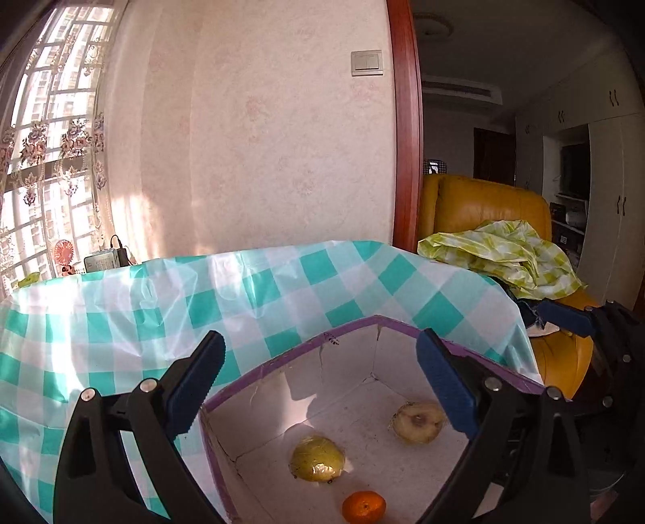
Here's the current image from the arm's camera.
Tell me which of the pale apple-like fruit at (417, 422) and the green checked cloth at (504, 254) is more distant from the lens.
the green checked cloth
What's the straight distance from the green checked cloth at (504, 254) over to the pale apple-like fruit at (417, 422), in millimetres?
875mm
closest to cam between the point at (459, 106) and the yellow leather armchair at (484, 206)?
the yellow leather armchair at (484, 206)
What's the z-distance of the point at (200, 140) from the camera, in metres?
0.78m
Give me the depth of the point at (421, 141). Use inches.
21in
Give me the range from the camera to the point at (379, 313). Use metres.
0.37m
